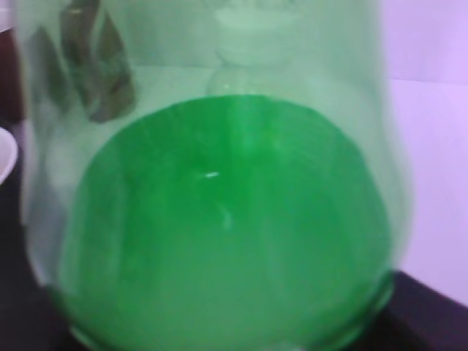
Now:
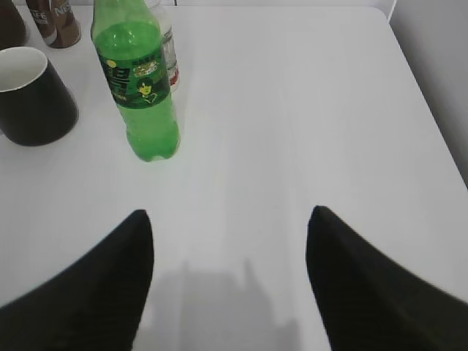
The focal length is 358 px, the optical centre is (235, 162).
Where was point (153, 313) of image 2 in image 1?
out of view
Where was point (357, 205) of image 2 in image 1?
out of view
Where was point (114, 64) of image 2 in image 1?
out of view
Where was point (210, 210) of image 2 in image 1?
out of view
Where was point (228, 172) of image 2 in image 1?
out of view
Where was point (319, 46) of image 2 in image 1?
out of view
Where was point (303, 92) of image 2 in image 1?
out of view
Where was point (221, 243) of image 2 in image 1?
out of view
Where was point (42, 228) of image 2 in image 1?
out of view
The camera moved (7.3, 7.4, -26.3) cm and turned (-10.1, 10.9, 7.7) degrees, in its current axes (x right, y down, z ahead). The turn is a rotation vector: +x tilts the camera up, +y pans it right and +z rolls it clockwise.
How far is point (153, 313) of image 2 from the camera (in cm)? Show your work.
In image 1: out of view, so can't triangulate
Depth ≈ 28.2 cm
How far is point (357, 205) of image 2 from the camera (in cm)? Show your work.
In image 1: out of view, so can't triangulate
Depth ≈ 34.5 cm
